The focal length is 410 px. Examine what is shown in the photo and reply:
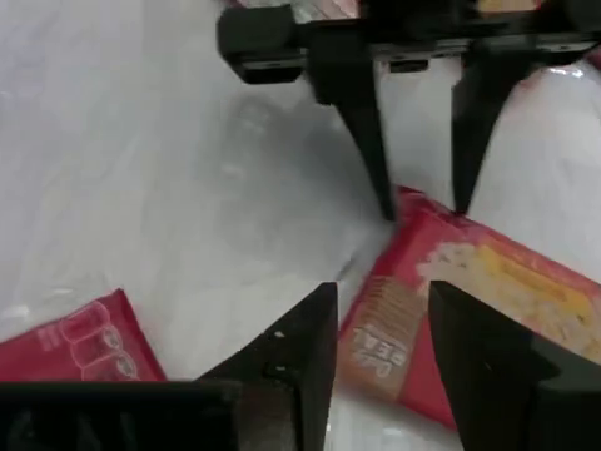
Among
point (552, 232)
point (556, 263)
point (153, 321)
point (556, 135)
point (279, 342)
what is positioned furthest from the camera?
point (556, 135)

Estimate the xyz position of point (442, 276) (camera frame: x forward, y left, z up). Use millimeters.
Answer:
(175, -63, -23)

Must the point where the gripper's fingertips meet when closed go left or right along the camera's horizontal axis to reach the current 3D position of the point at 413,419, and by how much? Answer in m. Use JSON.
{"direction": "right", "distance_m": 0.022}

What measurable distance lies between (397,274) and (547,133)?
0.19 m

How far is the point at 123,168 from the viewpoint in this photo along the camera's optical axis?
0.619 feet

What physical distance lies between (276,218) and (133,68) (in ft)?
0.38

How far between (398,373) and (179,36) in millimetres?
220

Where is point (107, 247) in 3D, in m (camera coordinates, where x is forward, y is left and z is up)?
(0.168, 0.076, -0.009)

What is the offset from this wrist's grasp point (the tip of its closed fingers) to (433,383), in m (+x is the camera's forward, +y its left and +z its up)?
(0.040, -0.029, -0.040)

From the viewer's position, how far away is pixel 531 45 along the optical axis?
0.17 meters

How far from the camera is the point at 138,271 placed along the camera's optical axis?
0.17 m

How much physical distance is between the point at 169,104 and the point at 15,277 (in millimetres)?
106

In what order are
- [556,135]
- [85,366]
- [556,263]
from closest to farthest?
1. [85,366]
2. [556,263]
3. [556,135]

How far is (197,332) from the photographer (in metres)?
0.16

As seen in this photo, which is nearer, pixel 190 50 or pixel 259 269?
pixel 259 269

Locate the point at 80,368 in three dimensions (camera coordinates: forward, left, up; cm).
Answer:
(13.0, 6.7, -4.4)

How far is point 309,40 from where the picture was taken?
17.2 cm

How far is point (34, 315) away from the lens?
14.9 cm

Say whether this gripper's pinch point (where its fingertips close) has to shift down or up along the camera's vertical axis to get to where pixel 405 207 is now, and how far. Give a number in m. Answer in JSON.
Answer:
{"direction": "up", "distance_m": 0.028}

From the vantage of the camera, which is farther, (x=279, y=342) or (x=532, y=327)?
(x=532, y=327)

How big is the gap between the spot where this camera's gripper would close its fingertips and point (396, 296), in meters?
0.06

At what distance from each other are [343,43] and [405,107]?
9.6cm

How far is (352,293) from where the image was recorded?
17.6cm

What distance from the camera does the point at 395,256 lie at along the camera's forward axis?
177 millimetres

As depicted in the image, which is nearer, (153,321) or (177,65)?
(153,321)

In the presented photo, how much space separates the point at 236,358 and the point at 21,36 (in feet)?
0.77

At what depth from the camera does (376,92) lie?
17.2 cm
